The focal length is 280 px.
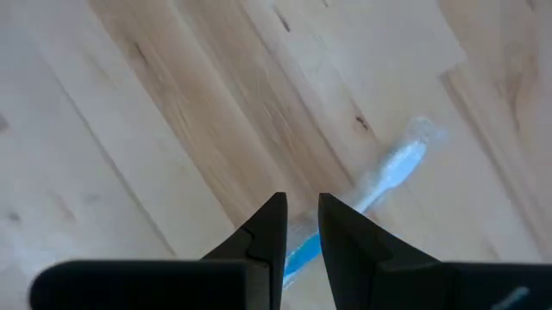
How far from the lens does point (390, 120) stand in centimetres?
17.0

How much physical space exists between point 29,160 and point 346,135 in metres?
0.202

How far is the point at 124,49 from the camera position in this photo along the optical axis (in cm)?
17.1

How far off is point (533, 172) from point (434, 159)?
0.201ft

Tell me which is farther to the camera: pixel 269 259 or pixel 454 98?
pixel 454 98

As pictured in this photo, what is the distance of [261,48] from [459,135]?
0.132 metres

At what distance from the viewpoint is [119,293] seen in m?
0.035

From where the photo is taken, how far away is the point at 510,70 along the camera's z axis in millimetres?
166

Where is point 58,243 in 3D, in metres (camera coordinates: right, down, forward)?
(-0.143, 0.057, 0.182)

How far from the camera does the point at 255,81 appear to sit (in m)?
0.170

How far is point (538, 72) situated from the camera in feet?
0.543

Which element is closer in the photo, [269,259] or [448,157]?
[269,259]

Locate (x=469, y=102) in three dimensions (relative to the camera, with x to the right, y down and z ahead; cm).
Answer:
(11.7, -3.2, 16.8)

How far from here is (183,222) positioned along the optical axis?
0.587 ft

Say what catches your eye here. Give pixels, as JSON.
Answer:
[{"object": "clear wrapper", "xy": [390, 175]}]

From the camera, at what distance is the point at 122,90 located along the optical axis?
6.80 inches

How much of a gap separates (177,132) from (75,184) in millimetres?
76
